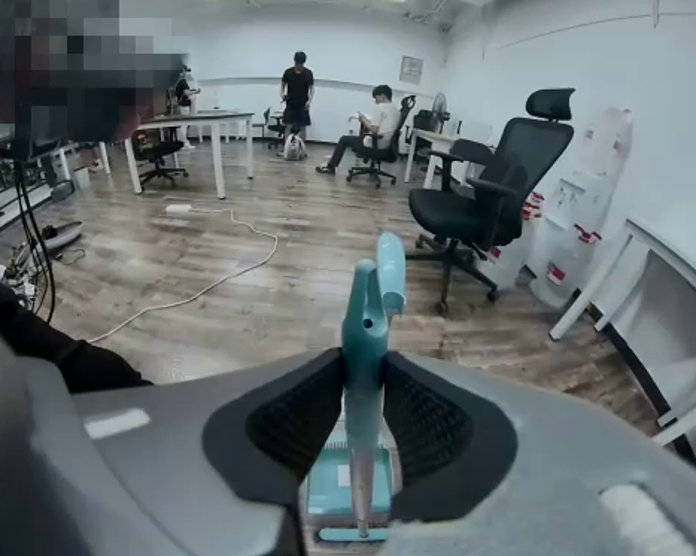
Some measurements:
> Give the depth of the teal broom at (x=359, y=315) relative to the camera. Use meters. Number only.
0.10
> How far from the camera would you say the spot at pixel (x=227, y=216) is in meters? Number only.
1.62
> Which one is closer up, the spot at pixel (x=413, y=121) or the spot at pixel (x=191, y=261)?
spot at pixel (x=191, y=261)
